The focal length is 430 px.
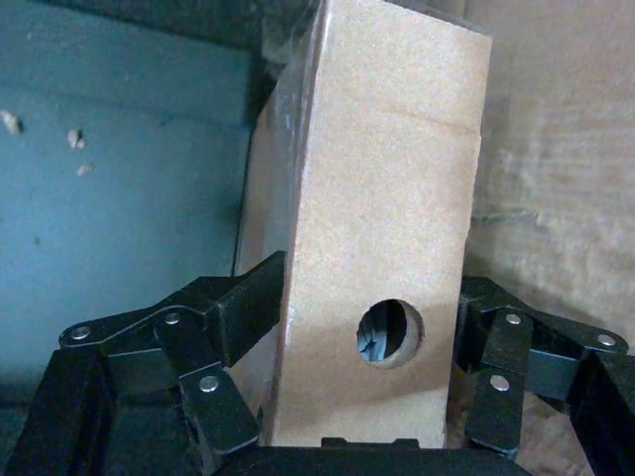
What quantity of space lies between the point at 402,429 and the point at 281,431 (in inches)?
1.39

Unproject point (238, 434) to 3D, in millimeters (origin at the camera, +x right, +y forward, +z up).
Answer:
(-14, 74, -34)

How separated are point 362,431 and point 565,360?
56 millimetres

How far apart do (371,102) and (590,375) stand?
8.6cm

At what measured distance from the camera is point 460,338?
0.127 metres

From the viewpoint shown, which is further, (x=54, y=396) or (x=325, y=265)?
(x=325, y=265)

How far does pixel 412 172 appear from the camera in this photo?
121 mm

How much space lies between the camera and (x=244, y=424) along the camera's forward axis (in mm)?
76

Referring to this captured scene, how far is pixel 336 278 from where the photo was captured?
0.385ft

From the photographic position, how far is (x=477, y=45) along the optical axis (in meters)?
0.124

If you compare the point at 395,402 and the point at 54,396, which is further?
the point at 395,402

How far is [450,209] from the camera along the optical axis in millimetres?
124

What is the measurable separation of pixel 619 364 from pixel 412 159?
7.0 centimetres

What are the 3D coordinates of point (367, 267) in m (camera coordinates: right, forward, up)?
(0.014, 0.119, -0.008)

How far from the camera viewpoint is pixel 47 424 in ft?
0.249

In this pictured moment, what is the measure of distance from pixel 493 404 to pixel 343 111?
0.258 ft

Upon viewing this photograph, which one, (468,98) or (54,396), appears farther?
(468,98)

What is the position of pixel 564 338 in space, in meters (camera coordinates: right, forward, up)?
(0.060, 0.104, -0.025)

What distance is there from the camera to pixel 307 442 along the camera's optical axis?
11.7 cm

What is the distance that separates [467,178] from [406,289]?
0.121 feet

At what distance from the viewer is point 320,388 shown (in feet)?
0.386
